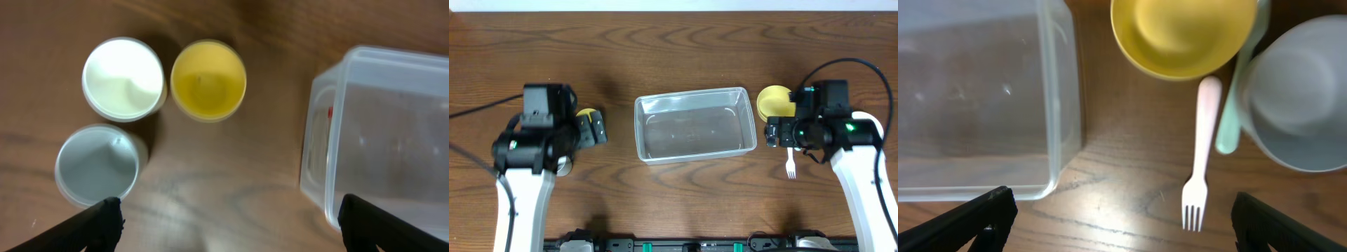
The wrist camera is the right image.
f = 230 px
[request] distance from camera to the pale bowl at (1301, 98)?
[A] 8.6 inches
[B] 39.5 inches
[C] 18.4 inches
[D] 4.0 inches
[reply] A
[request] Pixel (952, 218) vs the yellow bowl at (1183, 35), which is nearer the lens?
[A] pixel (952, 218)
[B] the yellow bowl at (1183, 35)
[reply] A
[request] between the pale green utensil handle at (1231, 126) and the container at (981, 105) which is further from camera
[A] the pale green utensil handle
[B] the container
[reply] B
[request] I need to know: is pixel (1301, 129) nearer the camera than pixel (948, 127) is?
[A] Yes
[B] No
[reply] A
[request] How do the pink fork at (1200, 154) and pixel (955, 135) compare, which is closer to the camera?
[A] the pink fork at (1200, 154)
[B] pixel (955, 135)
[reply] A
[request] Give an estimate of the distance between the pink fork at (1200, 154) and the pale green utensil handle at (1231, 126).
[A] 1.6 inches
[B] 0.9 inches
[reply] A
